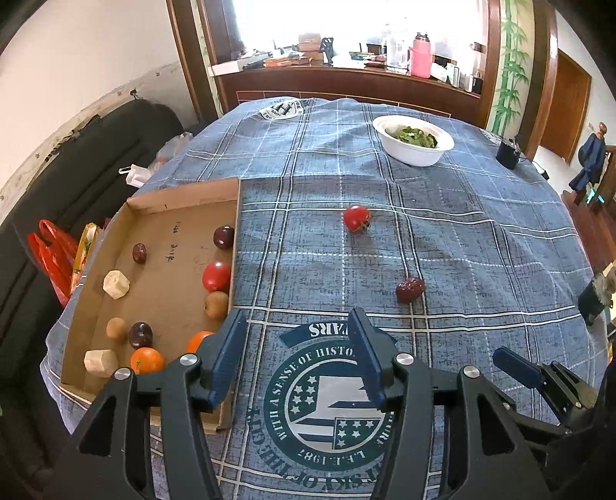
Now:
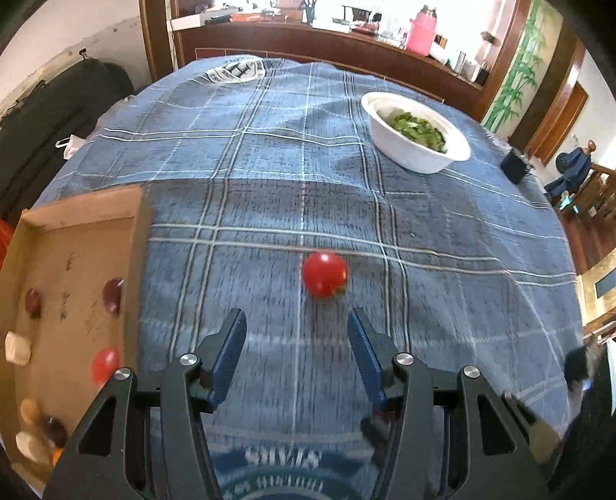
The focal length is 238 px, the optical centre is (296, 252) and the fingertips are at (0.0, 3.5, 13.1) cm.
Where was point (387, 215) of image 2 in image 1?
[395, 191]
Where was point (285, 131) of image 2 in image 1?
[325, 149]
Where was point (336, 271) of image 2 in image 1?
[363, 213]
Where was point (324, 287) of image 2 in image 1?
[357, 222]
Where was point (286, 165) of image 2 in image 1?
[328, 168]
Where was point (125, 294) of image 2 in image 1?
[235, 235]
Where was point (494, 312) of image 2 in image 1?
[487, 248]
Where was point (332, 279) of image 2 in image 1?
[360, 216]
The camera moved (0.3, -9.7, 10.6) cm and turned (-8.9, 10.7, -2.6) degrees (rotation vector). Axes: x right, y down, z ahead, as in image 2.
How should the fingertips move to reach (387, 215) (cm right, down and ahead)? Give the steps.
Match in image 1: (395, 191)
Lens distortion: too large to triangulate
Depth ≈ 21.0 cm
Right of the camera ≈ 8.6 cm
Down from the camera ≈ -3.4 cm
Offset = (right, down, depth) - fingertips = (8.6, -3.4, 21.0) - (0.0, 3.5, 13.1) = (8.6, -6.9, 7.9) cm
Between the fingers? no
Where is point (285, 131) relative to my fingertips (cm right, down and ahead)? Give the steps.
Match in image 1: (325, 149)
Lens distortion: small
Corrected for the turn = (325, 149) rotated by (8.9, -10.7, 2.6) degrees = (287, 103)
Parallax in y = 103 - 131 = -28 px
Pixels from centre = 103 - 252 = -149 px
Depth = (focal length * move down - pixels from centre * move ahead) / parallax = (238 * (-9.7) - (-149) * 10.6) / (-28) = (-2308.6 - (-1579.4)) / (-28) = -729.2 / (-28) = 26.0 cm
Right of the camera ≈ -1.3 cm
Down from the camera ≈ -14.4 cm
Offset = (right, down, depth) - fingertips = (-1.3, -14.4, 26.0) - (0.0, 3.5, 13.1) = (-1.3, -17.9, 12.9) cm
Between the fingers? no
